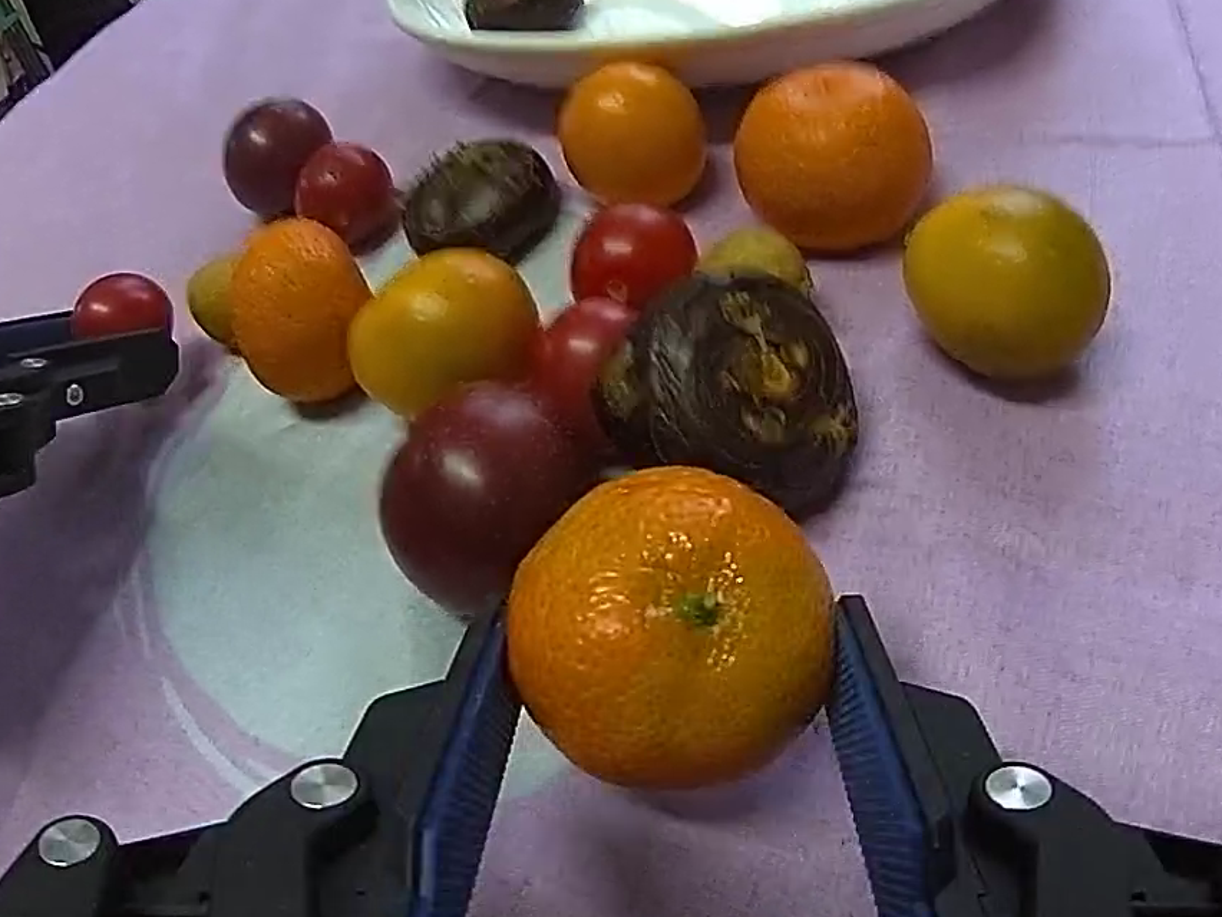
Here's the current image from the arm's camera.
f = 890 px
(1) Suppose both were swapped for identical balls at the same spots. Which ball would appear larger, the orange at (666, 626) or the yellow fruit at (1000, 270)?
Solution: the orange
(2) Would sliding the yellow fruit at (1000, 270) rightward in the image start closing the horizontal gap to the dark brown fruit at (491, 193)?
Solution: no
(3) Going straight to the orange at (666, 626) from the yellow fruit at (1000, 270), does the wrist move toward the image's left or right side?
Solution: left
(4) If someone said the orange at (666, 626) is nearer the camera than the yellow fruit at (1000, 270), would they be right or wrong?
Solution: right
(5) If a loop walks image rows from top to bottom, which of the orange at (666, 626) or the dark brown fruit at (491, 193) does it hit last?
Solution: the orange
